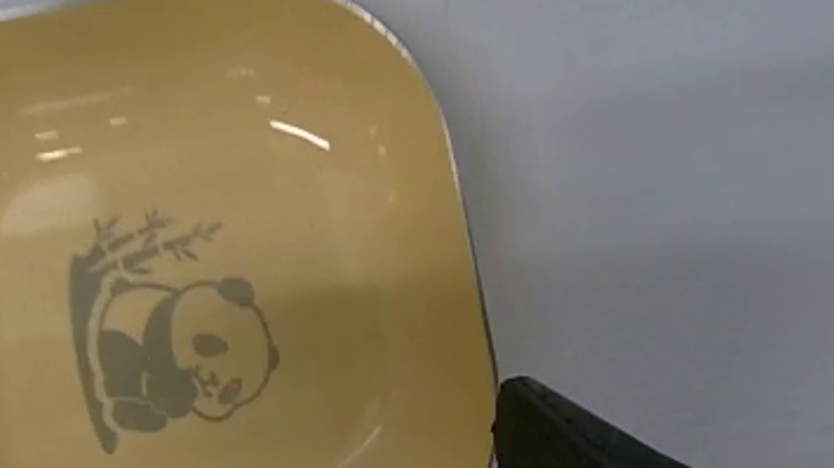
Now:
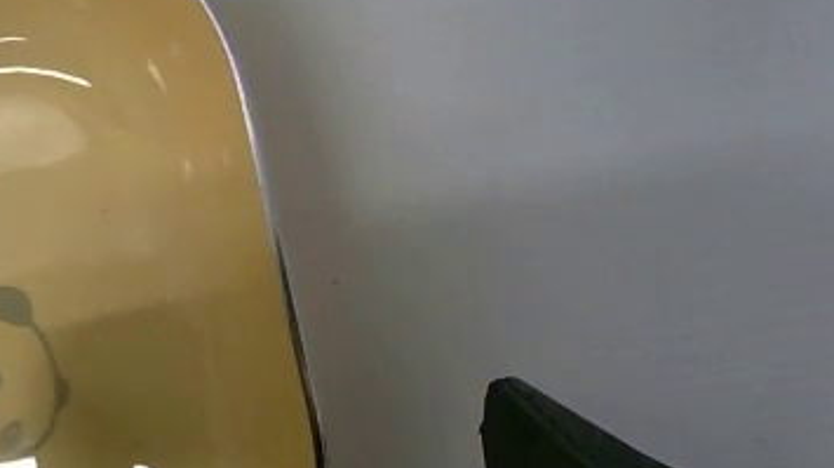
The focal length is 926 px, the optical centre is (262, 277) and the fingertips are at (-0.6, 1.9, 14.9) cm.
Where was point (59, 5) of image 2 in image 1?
[303, 76]
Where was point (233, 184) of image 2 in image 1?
[432, 211]
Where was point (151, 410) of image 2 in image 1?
[342, 372]
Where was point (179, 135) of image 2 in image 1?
[388, 172]
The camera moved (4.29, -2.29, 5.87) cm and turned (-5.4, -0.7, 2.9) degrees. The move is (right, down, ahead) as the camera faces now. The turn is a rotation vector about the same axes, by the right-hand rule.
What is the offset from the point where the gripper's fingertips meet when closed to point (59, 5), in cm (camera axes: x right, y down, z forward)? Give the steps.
In image 1: (303, 76)
Lens distortion: small
Corrected for the turn = (303, 76) rotated by (5.4, 0.7, -2.9) degrees = (303, -20)
Disparity in x = 303 - 59 = 244 px
Pixels from centre = 303 - 262 = 41 px
Depth = (focal length * move right - pixels from centre * move ahead) / disparity = (926 * 4.29 - 41 * 5.87) / 244 = (3972.54 - 240.67) / 244 = 3731.87 / 244 = 15.3 cm
Right of the camera = (x - centre x) * depth / focal length = (59 - 262) * 15.3 / 926 = -3.4 cm
Down from the camera = (y - centre y) * depth / focal length = (5 - 277) * 15.3 / 926 = -4.5 cm
Offset = (right, down, depth) - fingertips = (-3.4, -4.5, 15.3) - (-0.6, 1.9, 14.9) = (-2.8, -6.4, 0.4) cm
Between the fingers? no
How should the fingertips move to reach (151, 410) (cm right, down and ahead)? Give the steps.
In image 1: (342, 372)
Lens distortion: small
Corrected for the turn = (342, 372) rotated by (5.4, 0.7, -2.9) degrees = (355, 280)
Disparity in x = 355 - 151 = 204 px
Pixels from centre = 355 - 262 = 93 px
Depth = (focal length * move right - pixels from centre * move ahead) / disparity = (926 * 4.29 - 93 * 5.87) / 204 = (3972.54 - 545.91) / 204 = 3426.63 / 204 = 16.8 cm
Right of the camera = (x - centre x) * depth / focal length = (151 - 262) * 16.8 / 926 = -2.0 cm
Down from the camera = (y - centre y) * depth / focal length = (410 - 277) * 16.8 / 926 = 2.4 cm
Offset = (right, down, depth) - fingertips = (-2.0, 2.4, 16.8) - (-0.6, 1.9, 14.9) = (-1.4, 0.5, 1.9) cm
Between the fingers? maybe
